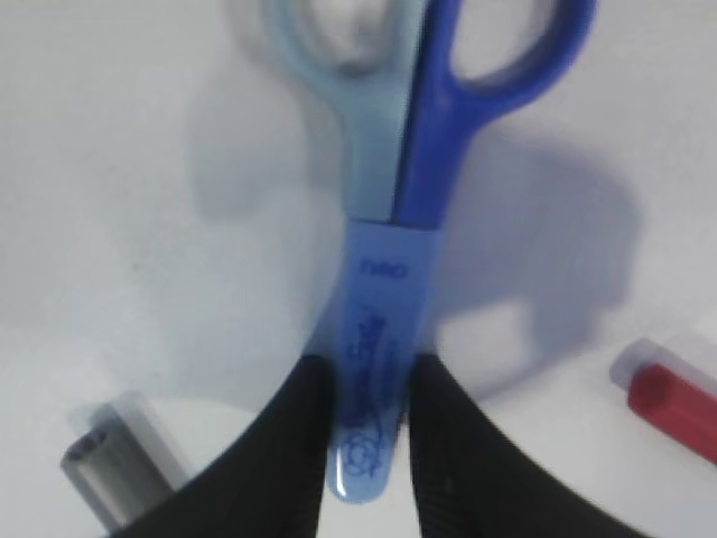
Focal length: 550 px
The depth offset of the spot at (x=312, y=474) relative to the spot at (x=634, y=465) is -3.7 cm.
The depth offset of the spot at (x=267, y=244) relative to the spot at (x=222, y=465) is 3.1 cm.
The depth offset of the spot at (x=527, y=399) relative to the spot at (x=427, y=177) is 2.5 cm.
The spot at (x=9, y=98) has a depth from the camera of 9.8 cm.
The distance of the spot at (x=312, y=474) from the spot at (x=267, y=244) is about 4.3 cm.
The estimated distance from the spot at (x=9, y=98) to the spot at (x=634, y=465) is 15.1 cm.
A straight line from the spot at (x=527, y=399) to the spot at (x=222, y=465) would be 7.2 cm long.
